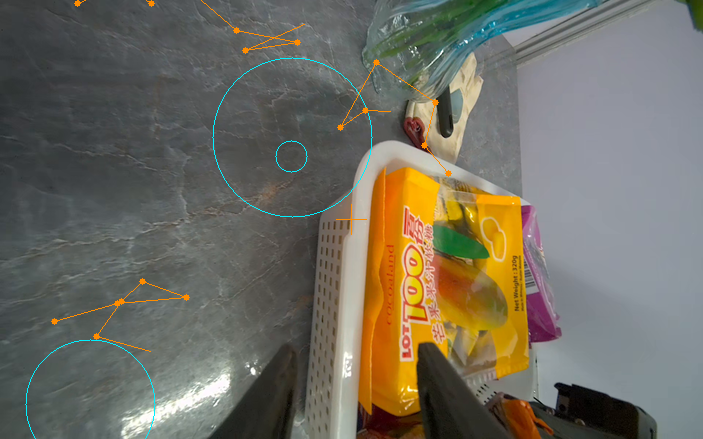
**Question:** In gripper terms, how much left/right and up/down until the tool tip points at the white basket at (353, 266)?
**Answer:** I'd say 0.0 inches left and 0.1 inches up.

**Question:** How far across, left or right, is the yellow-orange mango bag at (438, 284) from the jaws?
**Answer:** From here, 2.1 inches right.

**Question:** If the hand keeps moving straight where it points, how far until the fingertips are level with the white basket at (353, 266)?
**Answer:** 1.9 inches or so.

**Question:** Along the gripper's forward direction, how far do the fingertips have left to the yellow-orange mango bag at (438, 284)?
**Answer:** Approximately 2.3 inches.

